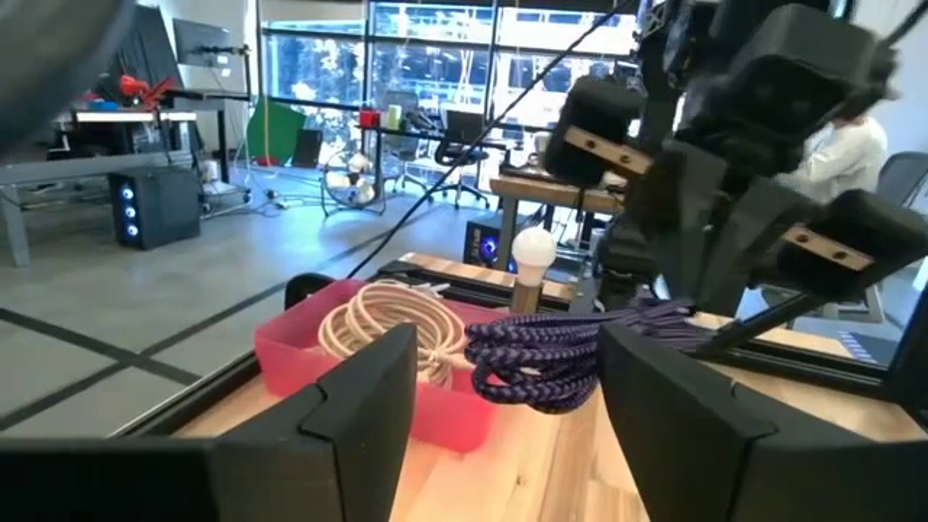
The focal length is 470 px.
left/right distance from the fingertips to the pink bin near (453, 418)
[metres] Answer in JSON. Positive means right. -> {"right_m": -0.024}
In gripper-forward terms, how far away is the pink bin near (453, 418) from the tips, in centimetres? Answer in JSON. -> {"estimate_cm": 25.7}
